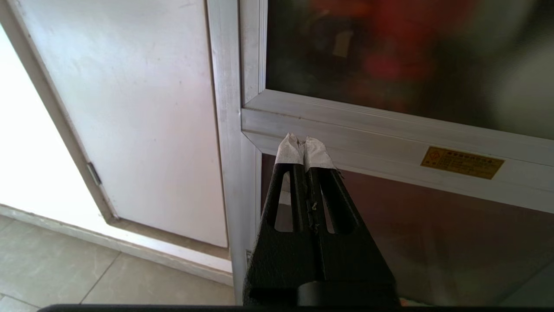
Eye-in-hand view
Estimate the camera's range to the yellow label. approximately 14 inches
